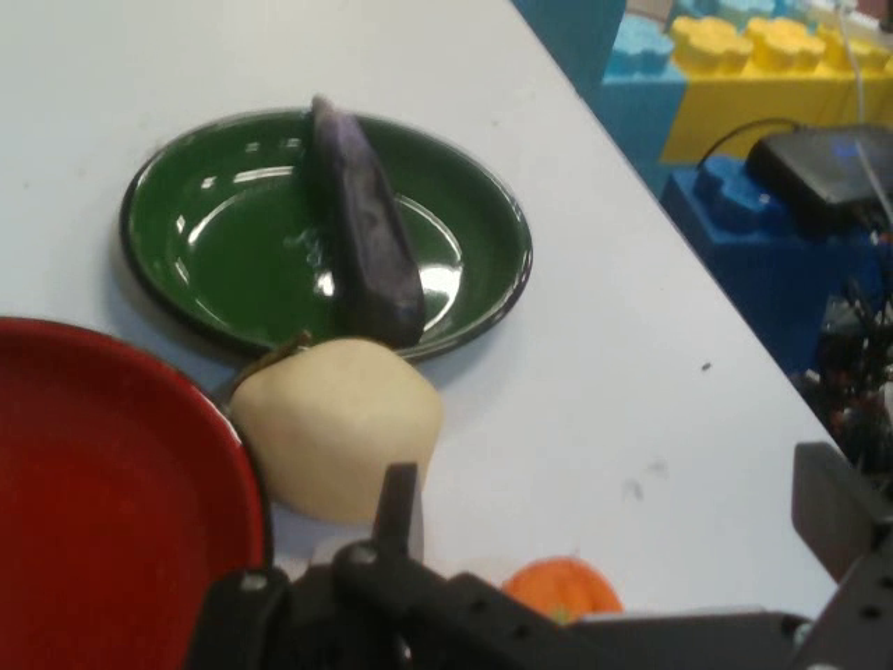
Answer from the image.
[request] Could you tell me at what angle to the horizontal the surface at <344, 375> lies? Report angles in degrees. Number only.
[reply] 3
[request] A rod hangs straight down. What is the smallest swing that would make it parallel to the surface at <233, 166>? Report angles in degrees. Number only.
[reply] 48
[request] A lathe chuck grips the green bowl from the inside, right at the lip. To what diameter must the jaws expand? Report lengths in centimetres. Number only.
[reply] 21.3
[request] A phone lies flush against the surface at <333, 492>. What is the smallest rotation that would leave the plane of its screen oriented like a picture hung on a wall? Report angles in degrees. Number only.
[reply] 7
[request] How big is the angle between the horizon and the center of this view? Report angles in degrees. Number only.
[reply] 43
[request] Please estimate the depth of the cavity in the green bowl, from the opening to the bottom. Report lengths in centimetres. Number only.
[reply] 3.1
